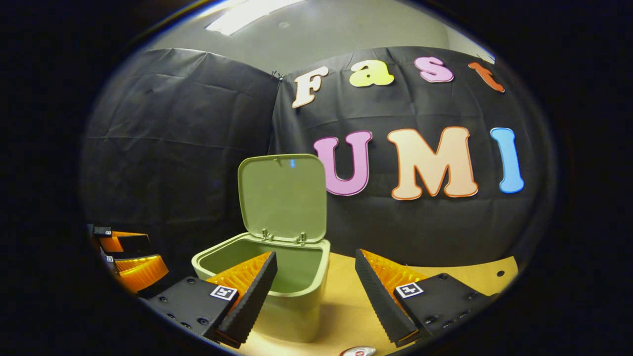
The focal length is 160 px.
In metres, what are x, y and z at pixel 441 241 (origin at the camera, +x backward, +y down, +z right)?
(-0.419, 0.192, 0.457)

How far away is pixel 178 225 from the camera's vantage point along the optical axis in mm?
664

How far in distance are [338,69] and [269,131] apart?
2.142 feet

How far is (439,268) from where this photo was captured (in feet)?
1.305

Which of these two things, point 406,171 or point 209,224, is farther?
point 209,224

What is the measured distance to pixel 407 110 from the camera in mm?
495

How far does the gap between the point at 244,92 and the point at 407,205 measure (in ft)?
3.872

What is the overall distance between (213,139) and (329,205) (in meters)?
0.746

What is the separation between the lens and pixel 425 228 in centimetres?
46.5

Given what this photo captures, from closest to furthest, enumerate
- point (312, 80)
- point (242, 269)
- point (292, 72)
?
point (242, 269) < point (312, 80) < point (292, 72)

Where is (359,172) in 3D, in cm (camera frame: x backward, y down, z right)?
(-63.3, -9.6, 18.7)

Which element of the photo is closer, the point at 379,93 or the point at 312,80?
the point at 379,93

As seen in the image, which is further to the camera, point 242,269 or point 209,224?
point 209,224

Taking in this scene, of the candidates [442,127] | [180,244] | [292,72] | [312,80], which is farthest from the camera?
[292,72]

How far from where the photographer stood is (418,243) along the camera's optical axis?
0.479 metres

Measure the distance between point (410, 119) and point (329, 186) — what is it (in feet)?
1.566

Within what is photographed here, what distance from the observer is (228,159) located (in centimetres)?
82.5

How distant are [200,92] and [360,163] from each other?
3.310ft

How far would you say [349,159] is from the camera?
0.659 m

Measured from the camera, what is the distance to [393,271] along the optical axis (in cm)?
9.6

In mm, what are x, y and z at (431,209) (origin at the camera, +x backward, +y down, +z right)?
(-453, 63, 408)

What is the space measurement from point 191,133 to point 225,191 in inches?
16.93

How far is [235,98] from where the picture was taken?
0.784m
